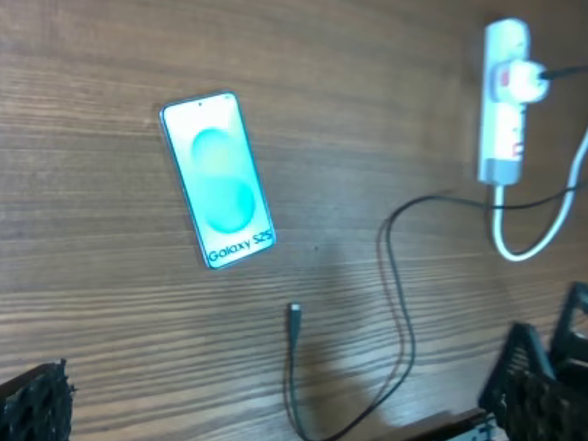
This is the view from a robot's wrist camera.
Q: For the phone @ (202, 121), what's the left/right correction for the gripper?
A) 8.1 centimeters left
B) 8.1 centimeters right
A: A) 8.1 centimeters left
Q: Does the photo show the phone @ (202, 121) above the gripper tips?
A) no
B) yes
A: B) yes
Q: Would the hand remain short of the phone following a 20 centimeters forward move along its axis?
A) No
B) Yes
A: B) Yes
